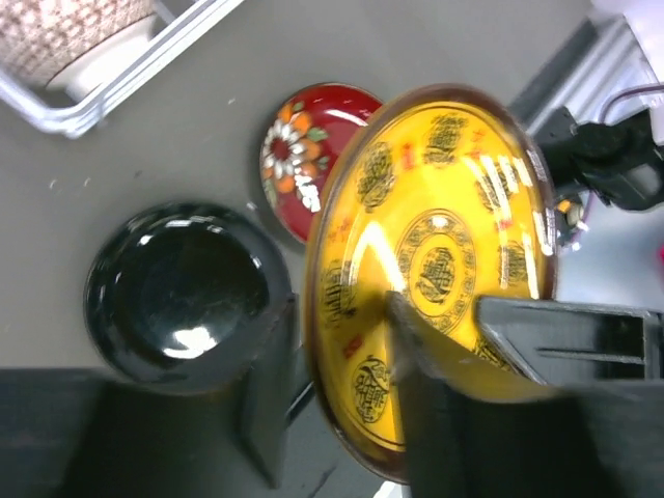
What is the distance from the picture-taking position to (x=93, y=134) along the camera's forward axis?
0.973ft

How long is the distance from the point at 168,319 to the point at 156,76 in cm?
19.0

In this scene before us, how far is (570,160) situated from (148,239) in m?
0.414

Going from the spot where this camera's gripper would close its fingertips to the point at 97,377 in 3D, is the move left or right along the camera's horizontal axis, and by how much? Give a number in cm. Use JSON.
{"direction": "left", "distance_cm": 2.3}

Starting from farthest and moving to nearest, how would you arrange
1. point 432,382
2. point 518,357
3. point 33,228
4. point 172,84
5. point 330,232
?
1. point 172,84
2. point 33,228
3. point 518,357
4. point 330,232
5. point 432,382

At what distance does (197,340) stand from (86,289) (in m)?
0.086

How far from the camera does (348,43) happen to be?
0.391m

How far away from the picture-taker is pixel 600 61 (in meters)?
0.562

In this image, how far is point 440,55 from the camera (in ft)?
1.443

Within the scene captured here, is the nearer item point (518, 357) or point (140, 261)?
point (518, 357)

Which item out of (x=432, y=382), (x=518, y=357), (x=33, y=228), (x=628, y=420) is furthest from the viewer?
(x=33, y=228)

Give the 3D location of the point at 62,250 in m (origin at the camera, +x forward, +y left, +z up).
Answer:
(0.286, 0.196, -0.001)

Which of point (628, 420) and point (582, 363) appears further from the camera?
point (582, 363)

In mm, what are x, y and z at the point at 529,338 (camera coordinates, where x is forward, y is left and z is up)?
(186, -89, -41)

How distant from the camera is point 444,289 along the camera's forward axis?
0.173 m

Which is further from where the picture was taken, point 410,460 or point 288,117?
point 288,117

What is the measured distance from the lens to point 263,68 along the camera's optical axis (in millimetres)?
354

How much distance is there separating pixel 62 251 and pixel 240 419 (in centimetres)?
28.2

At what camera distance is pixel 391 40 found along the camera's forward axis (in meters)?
0.412

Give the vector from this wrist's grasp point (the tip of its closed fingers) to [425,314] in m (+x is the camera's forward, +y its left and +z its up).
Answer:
(0.016, -0.035, -0.007)

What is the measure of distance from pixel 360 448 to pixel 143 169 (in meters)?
0.270

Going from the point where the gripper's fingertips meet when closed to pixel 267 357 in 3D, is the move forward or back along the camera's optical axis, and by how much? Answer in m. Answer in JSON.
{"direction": "back", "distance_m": 0.057}

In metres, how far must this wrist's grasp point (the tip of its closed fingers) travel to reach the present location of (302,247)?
0.219

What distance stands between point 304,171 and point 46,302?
220 mm

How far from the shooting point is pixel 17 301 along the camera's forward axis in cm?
27.4

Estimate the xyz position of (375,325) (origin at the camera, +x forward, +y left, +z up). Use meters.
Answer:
(0.142, -0.013, -0.026)

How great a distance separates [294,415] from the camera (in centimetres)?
35.8
